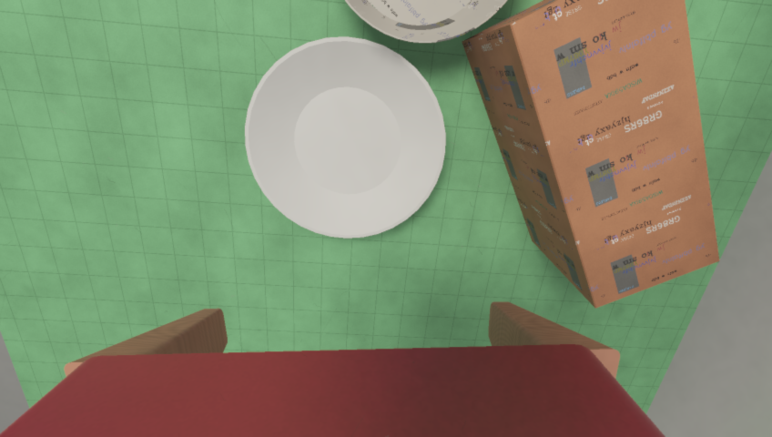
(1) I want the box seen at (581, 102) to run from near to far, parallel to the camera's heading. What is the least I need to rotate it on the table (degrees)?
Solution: ~21°
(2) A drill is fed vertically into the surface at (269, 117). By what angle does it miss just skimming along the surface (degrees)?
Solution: ~57°
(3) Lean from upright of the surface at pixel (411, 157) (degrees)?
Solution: ~63°
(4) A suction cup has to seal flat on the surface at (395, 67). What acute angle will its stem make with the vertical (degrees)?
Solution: ~33°
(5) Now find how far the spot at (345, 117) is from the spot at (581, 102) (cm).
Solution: ~19.0 centimeters
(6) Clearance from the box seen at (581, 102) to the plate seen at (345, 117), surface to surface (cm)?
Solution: ~4.0 centimeters
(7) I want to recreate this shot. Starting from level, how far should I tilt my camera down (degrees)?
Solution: ~68°
